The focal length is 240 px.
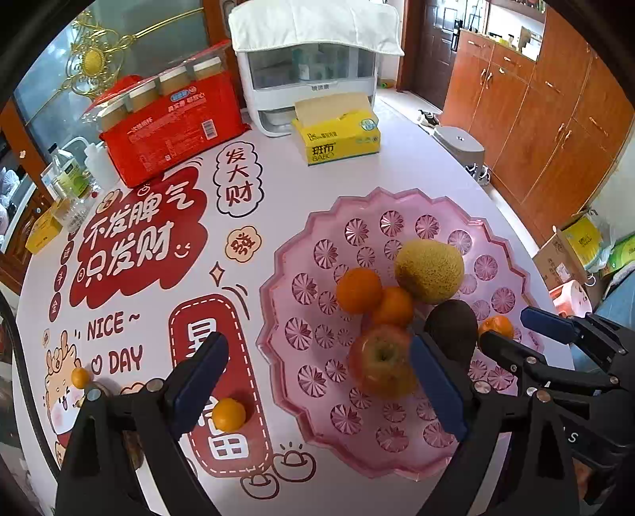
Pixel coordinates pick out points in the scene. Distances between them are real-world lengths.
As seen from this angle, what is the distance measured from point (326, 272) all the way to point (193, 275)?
0.175 m

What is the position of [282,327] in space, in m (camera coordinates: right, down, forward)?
(-0.027, 0.047, 0.194)

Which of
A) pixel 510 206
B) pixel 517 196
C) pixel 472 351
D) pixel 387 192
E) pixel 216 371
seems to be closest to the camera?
pixel 216 371

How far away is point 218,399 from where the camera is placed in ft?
0.703

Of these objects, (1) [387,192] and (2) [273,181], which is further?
(2) [273,181]

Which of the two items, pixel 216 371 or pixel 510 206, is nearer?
pixel 216 371

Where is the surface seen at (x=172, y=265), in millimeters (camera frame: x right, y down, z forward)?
(-199, -5, 297)

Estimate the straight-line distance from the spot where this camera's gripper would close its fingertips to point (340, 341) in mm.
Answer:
107

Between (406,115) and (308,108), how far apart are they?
7.180 feet

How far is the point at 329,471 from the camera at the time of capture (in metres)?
0.176

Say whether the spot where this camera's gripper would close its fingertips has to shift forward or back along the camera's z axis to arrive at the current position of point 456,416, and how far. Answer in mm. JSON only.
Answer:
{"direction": "back", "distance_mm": 69}

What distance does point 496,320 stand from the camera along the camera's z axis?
0.181 m

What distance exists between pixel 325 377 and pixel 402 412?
0.260ft

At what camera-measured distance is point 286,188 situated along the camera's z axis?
357 mm

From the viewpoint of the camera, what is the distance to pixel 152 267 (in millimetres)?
297

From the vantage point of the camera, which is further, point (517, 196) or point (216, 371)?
point (517, 196)

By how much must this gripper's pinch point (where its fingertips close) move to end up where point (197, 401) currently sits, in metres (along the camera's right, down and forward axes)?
(-0.046, 0.017, -0.053)

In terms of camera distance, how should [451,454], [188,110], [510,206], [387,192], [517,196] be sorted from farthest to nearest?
1. [510,206]
2. [517,196]
3. [188,110]
4. [387,192]
5. [451,454]

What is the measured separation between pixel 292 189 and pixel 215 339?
0.965 ft

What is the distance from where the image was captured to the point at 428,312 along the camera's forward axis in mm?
233

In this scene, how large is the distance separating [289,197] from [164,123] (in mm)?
297

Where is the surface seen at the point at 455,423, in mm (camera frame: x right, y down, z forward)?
(48, 53, 62)

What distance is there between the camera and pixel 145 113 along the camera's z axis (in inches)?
11.56

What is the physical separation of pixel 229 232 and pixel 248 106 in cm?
26.8

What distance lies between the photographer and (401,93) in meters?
2.289

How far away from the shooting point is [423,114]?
1.788m

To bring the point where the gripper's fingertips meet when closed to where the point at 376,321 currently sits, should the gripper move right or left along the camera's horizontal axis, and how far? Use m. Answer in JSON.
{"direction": "right", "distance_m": 0.056}
